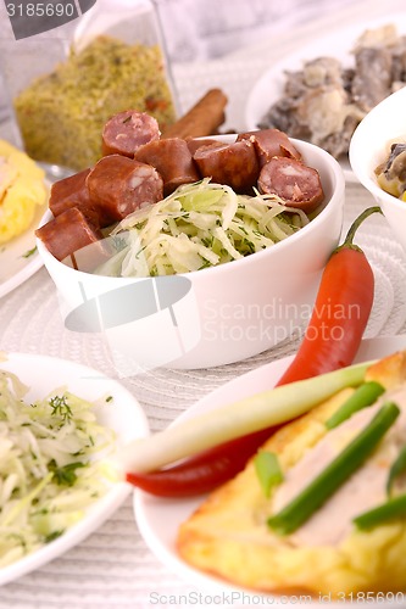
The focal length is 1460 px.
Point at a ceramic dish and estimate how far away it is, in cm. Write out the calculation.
Pixel: (209, 294)
Opposite edges: (74, 330), (338, 240)
Apparent size = sqrt((338 - 74)^2 + (330 - 240)^2) = 279 px
Real size: about 12.1 cm
Distance from the camera = focal length * real size / apparent size = 1460 * 12.1 / 279 = 63.3 cm
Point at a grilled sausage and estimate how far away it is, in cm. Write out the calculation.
Pixel: (122, 186)
Opposite edges: (88, 189), (162, 183)
Apparent size = sqrt((162 - 88)^2 + (189 - 183)^2) = 74 px
Real size: about 3.4 cm
Distance from the camera = focal length * real size / apparent size = 1460 * 3.4 / 74 = 67.1 cm
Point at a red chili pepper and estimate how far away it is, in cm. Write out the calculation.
Pixel: (307, 363)
Opposite edges: (181, 495), (381, 212)
Apparent size = sqrt((381 - 181)^2 + (495 - 212)^2) = 347 px
Real size: about 14.0 cm
Distance from the camera = focal length * real size / apparent size = 1460 * 14.0 / 347 = 58.9 cm
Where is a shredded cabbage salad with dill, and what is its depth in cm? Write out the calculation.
Pixel: (198, 232)
Opposite edges: (95, 271), (300, 210)
Apparent size = sqrt((300 - 95)^2 + (271 - 210)^2) = 214 px
Real size: about 9.5 cm
Distance from the camera = focal length * real size / apparent size = 1460 * 9.5 / 214 = 64.8 cm
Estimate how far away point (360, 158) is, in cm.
65.6
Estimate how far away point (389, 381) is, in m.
0.531
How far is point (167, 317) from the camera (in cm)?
62.7
